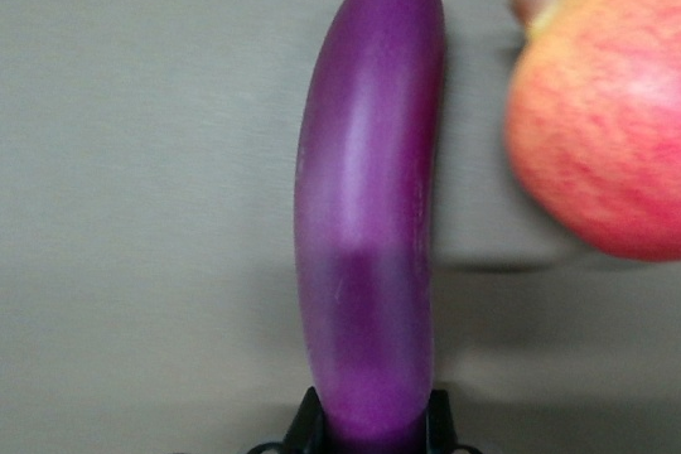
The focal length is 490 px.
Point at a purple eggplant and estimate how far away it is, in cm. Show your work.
Pixel: (366, 154)
Edge pixels: (295, 196), (428, 201)
Apparent span = sqrt((428 - 295)**2 + (201 - 196)**2) = 133 px
Real span ~ 3.4 cm
Distance from the camera = focal length * real span / apparent span = 490 * 3.4 / 133 = 12.5 cm
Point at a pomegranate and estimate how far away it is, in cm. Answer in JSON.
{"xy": [657, 112], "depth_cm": 9.7}
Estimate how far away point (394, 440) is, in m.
0.130
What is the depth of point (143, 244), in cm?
16.8
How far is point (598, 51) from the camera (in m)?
0.102
